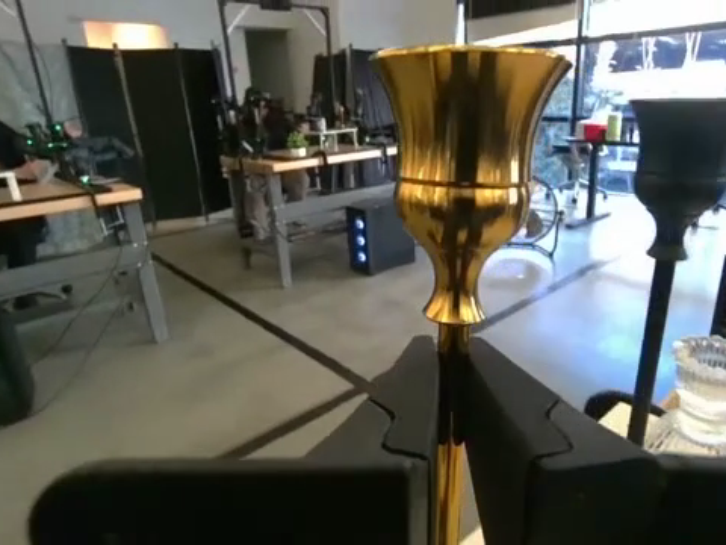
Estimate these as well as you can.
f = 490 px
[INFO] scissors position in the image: No scissors in view.
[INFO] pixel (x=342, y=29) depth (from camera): 17.0 feet.
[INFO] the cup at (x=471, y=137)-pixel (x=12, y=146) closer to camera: The cup at (x=471, y=137).
